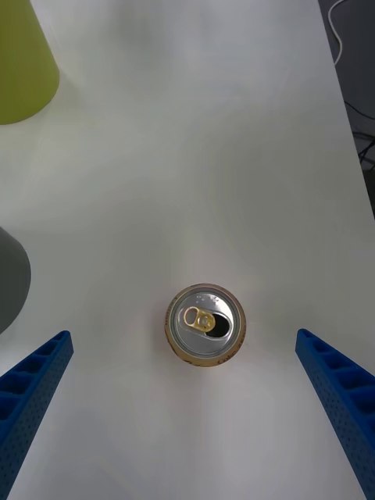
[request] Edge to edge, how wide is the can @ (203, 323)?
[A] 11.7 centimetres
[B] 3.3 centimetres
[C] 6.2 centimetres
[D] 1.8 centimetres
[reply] [C] 6.2 centimetres
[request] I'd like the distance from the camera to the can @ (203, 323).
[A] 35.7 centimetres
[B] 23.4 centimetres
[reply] [B] 23.4 centimetres
